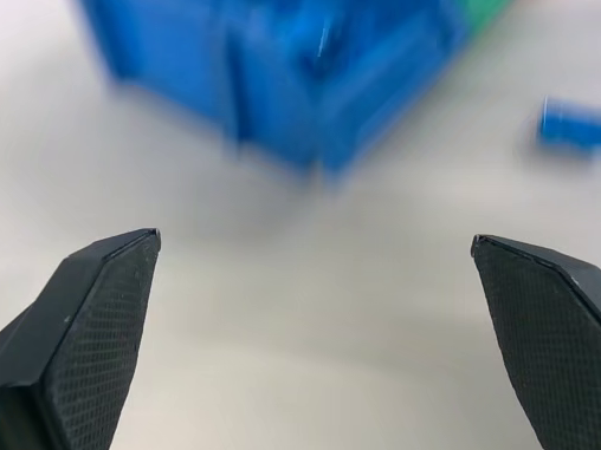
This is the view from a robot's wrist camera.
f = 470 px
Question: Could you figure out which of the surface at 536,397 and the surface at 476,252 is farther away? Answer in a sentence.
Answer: From the camera's viewpoint, the farther of the surface at 536,397 and the surface at 476,252 is the surface at 476,252.

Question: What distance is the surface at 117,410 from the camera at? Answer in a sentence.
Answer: In camera coordinates, the surface at 117,410 has a depth of 8 centimeters.

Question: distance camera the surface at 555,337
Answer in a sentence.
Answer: The surface at 555,337 lies at roughly 7 centimeters from the camera.

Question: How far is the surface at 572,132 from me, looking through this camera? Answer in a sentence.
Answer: In camera coordinates, the surface at 572,132 has a depth of 22 centimeters.

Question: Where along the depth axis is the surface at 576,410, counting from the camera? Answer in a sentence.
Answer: From the lens, the surface at 576,410 is about 7 centimeters away.

